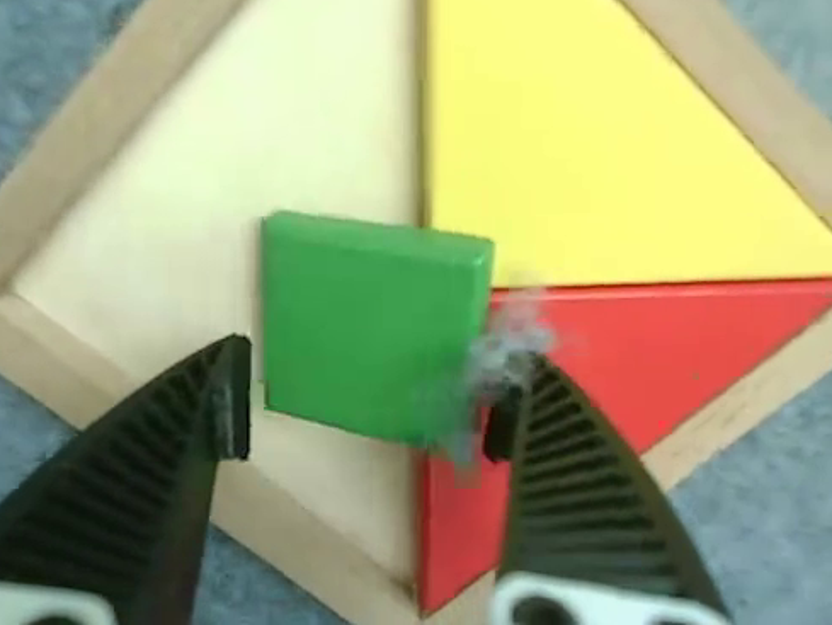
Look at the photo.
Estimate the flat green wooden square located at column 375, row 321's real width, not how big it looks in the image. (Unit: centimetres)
around 3.6 cm
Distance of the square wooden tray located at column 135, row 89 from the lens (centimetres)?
around 11.4 cm
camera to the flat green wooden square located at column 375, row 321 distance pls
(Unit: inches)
around 4.7 in
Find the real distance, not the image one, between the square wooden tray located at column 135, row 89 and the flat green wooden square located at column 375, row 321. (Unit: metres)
around 0.051 m
